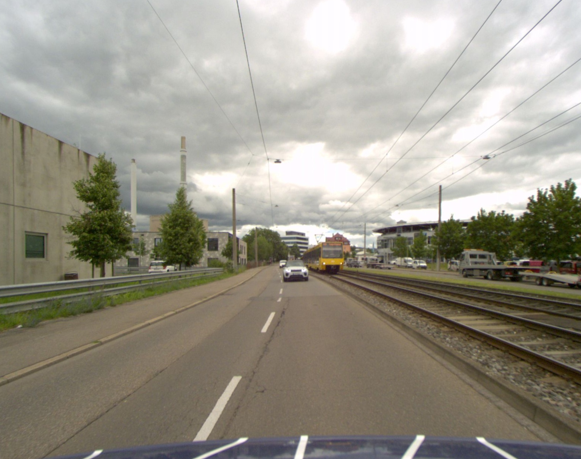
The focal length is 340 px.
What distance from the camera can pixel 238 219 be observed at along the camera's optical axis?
51.9 meters

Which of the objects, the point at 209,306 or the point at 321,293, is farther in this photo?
the point at 321,293

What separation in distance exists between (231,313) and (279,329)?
3339 millimetres

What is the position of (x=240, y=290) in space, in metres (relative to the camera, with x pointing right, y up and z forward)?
(-3.02, -3.64, 20.67)

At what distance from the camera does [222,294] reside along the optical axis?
17.7 m

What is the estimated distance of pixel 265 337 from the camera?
760 centimetres

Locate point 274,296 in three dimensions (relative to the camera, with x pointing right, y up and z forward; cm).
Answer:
(-80, -328, 1686)

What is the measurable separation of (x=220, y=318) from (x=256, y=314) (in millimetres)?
1450

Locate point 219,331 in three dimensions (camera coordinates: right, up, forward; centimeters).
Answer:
(-176, -253, 842)

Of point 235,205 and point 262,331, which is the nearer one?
point 262,331

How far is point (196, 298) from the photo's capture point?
646 inches

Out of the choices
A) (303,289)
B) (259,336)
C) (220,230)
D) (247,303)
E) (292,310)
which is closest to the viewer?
(259,336)

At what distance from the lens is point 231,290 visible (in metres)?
20.3

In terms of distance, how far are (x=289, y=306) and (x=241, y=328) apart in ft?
13.6

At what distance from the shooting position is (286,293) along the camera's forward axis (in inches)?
691

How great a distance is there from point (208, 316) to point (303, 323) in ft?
12.1

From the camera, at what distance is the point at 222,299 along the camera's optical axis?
16192 mm

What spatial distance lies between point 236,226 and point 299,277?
27668 mm

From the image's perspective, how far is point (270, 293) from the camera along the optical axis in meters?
18.0

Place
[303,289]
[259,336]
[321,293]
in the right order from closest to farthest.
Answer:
[259,336] < [321,293] < [303,289]

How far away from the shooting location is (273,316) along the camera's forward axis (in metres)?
10.5

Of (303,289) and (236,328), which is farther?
(303,289)

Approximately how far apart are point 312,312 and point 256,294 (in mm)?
8734
